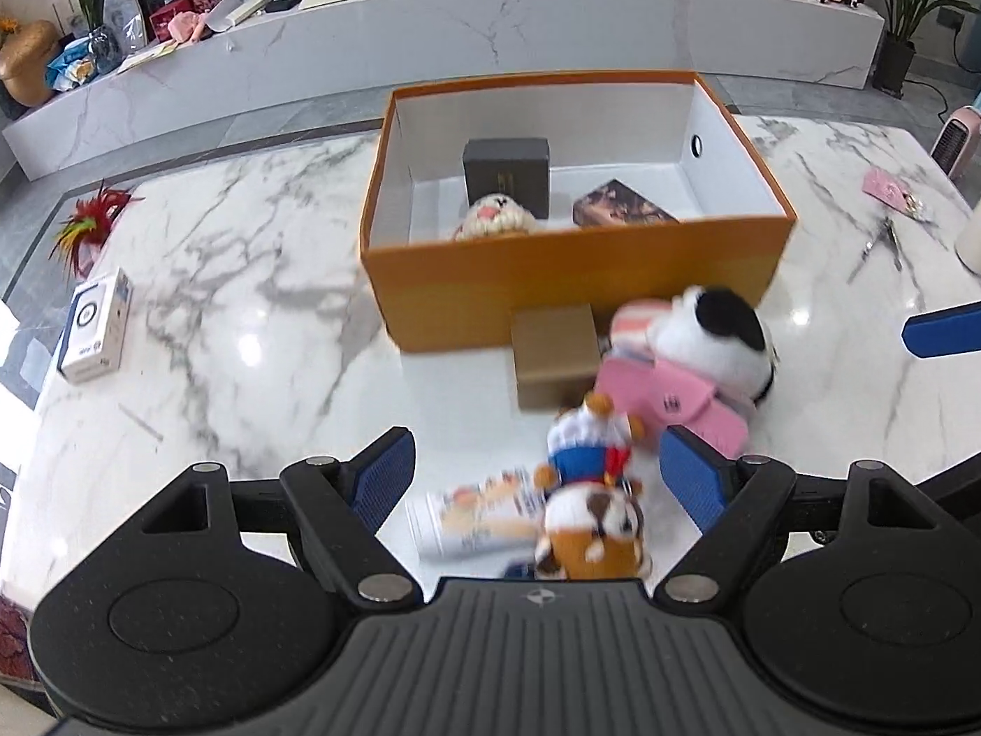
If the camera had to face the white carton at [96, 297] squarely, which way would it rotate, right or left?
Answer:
Left.
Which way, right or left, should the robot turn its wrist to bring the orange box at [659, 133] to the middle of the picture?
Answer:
Right.
